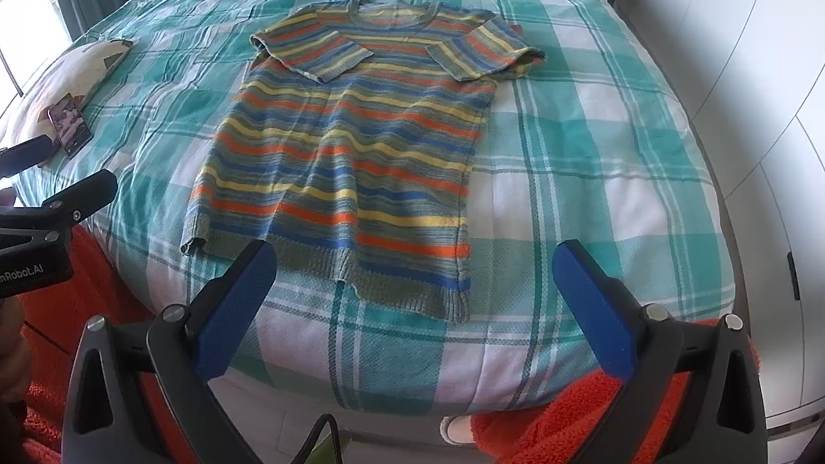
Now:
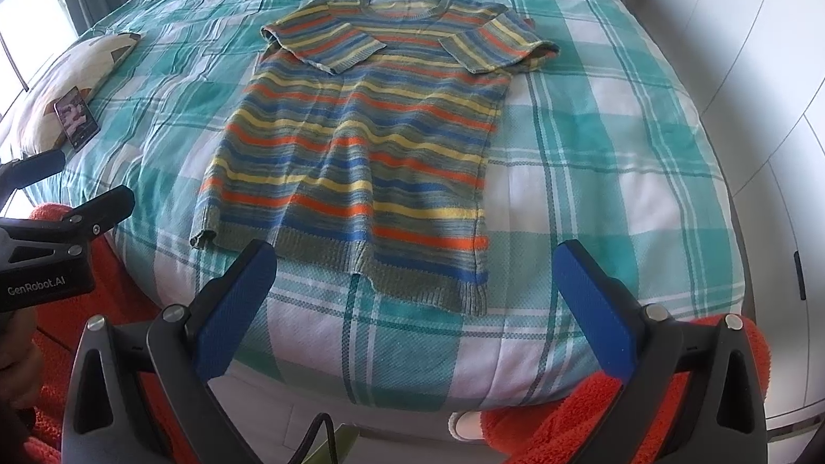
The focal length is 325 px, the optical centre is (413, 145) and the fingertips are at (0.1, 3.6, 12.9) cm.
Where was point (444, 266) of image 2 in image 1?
[427, 274]
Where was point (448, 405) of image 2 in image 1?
[435, 410]
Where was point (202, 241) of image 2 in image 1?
[192, 248]
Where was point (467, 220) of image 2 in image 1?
[449, 228]
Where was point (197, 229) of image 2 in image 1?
[187, 236]
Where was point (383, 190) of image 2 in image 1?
[368, 198]
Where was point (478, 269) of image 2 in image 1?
[461, 276]
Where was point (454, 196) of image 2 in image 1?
[437, 205]
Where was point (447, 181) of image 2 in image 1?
[431, 189]
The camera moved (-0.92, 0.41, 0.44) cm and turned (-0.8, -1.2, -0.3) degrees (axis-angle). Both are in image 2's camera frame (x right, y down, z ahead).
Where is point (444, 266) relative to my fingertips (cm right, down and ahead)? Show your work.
Same point in image 1: (427, 274)
Lens distortion: too large to triangulate
Estimated depth ≈ 25.9 cm
Right of the camera ≈ 2.6 cm
Down from the camera ≈ 10.2 cm
From the fingertips = (right, down, depth) − fingertips = (2.6, 10.2, 25.9) − (0.1, 3.6, 12.9) = (2.5, 6.6, 13.0) cm
If I closed now, would that point be between the fingertips? no
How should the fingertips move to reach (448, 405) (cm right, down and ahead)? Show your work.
Same point in image 1: (435, 410)
Lens distortion: too large to triangulate
Estimated depth ≈ 23.8 cm
Right of the camera ≈ 3.4 cm
Down from the camera ≈ 25.2 cm
From the fingertips = (right, down, depth) − fingertips = (3.4, 25.2, 23.8) − (0.1, 3.6, 12.9) = (3.3, 21.6, 10.9) cm
If I closed now, would that point be between the fingertips? no
